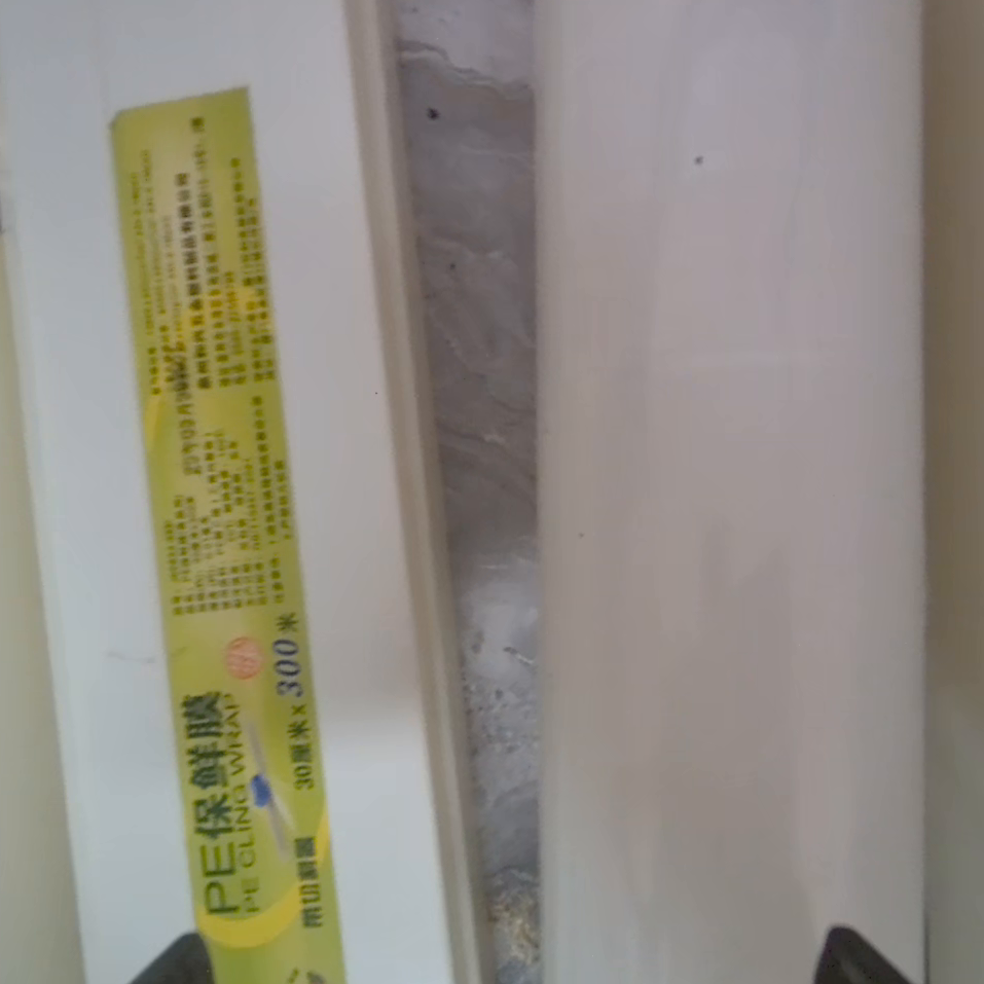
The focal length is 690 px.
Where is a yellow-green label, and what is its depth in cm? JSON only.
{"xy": [186, 162], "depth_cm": 13.6}
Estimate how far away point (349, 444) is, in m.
0.13
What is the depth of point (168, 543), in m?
0.14
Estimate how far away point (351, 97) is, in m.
0.13
